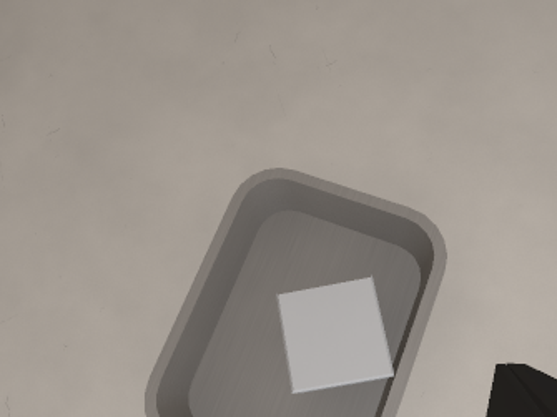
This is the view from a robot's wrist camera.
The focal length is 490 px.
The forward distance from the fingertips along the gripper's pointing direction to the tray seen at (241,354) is 108 mm.
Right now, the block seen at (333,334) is 85 mm from the gripper tips.
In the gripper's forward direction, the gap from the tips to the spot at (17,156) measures 185 mm.
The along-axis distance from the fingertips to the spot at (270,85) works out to 193 mm.
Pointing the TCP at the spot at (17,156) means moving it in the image up.
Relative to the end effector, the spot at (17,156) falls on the left.
